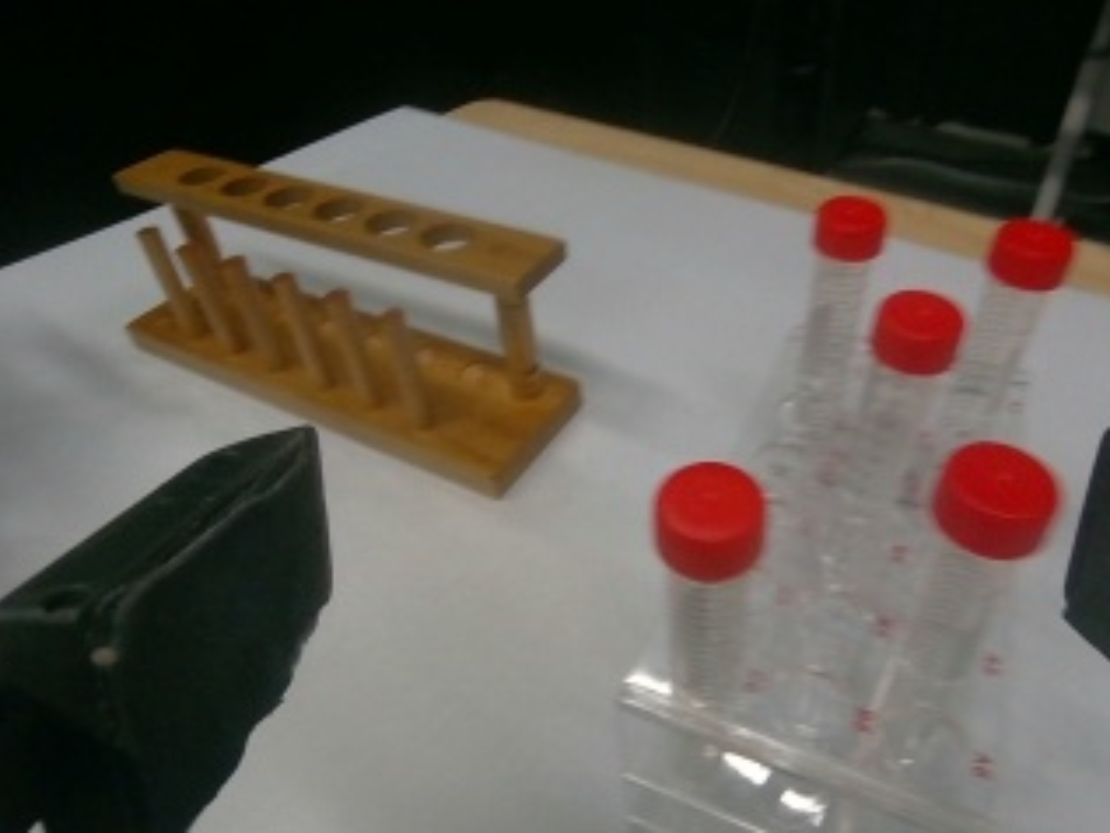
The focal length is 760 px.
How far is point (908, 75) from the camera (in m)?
2.074
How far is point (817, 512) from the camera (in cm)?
21.0
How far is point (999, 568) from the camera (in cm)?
14.0
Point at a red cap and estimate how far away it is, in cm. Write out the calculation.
Position in the image: (709, 498)
Edges: (710, 463), (710, 579)
Apparent size = 579 - 463 = 116 px
True size ≈ 2.1 cm
Depth = focal length * true size / apparent size = 760 * 2.1 / 116 = 13.8 cm
